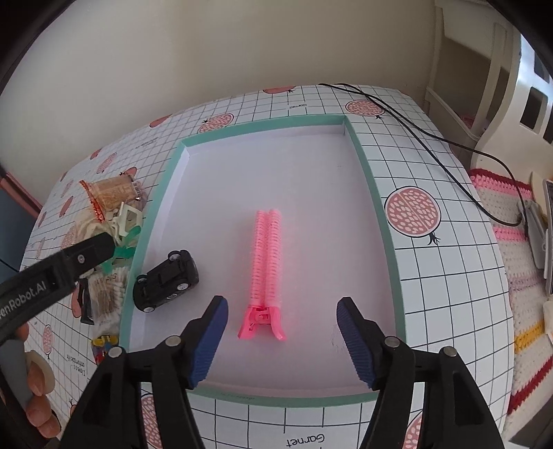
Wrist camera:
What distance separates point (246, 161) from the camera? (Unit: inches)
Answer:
The depth is 9.5 in.
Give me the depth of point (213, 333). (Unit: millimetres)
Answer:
That's 86 mm.
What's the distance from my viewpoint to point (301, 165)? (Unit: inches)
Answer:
I'd estimate 8.9 in.
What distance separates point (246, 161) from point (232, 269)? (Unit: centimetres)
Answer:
My estimate is 13.7 cm.
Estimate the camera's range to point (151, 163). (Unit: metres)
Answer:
Close to 0.295 m.
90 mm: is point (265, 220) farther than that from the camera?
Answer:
Yep.
